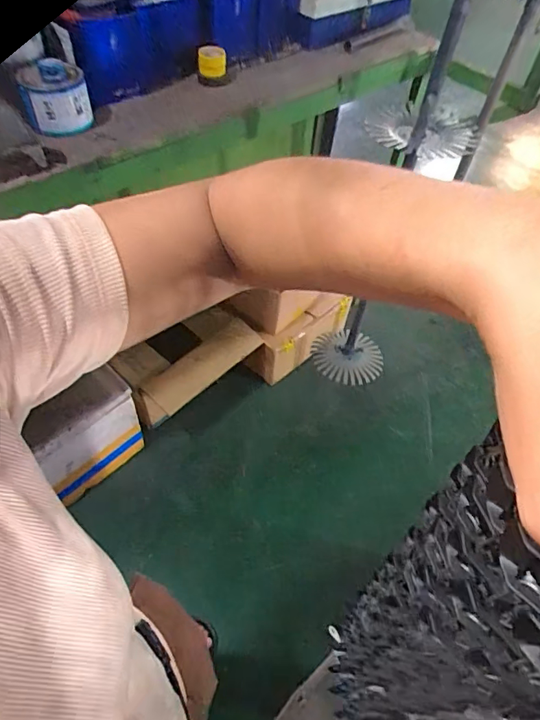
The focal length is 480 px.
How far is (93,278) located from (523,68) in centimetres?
125.0

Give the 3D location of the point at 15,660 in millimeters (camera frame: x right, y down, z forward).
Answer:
(-108, 128, 202)

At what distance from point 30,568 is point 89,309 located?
12.5cm

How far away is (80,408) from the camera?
1235 mm

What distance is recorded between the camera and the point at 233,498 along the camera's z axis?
1465 mm

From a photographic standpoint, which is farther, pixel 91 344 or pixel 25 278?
pixel 91 344

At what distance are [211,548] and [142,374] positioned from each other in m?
0.531

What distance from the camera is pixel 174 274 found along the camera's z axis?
0.841 feet

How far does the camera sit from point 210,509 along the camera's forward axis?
4.685 ft

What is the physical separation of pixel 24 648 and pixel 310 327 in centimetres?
145.1

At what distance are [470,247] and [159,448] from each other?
1.481 m

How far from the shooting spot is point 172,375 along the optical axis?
54.53 inches

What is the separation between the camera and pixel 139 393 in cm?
138.2

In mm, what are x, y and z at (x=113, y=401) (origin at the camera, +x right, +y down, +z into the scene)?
(-424, 111, 1286)

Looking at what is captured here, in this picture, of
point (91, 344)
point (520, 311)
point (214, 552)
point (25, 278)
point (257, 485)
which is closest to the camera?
point (520, 311)

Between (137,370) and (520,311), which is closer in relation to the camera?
(520,311)

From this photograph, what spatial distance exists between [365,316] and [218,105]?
906 mm

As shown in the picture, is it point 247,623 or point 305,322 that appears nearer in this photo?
point 247,623

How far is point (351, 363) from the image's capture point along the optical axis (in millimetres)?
1324

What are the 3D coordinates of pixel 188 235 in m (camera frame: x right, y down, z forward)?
(-0.044, -0.068, 0.258)

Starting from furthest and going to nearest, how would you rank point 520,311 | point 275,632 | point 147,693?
point 275,632, point 147,693, point 520,311

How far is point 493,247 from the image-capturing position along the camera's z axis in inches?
4.92

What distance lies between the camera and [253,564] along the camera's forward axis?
1318mm
